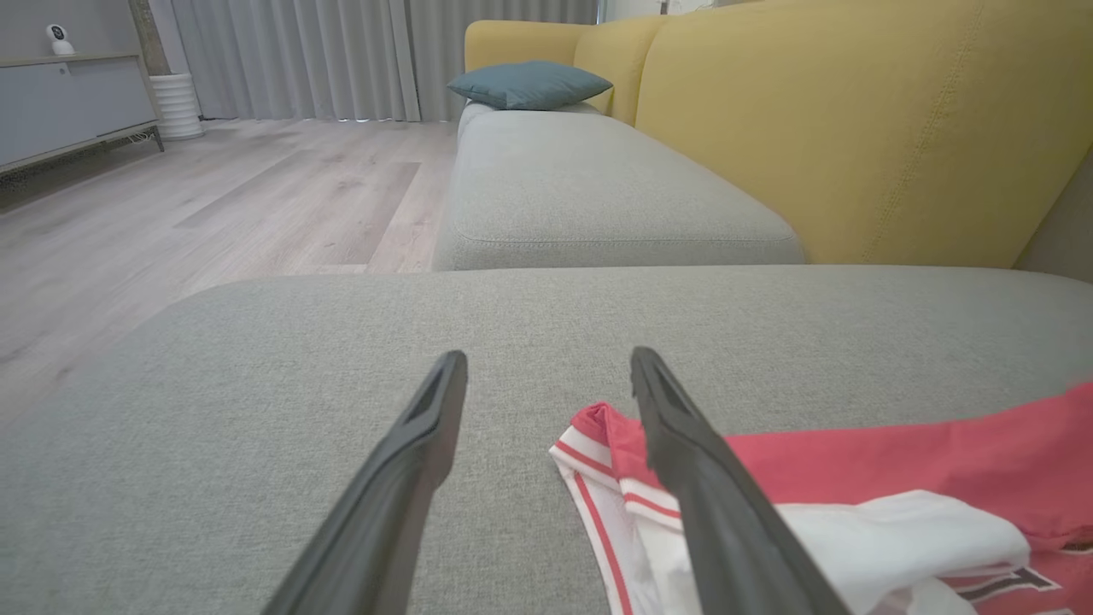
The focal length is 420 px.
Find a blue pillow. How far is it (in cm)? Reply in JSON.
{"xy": [530, 82], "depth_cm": 147.4}
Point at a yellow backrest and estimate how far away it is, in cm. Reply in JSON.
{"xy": [854, 128], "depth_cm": 57.6}
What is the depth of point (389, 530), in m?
0.062
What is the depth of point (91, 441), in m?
0.216
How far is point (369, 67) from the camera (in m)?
3.042
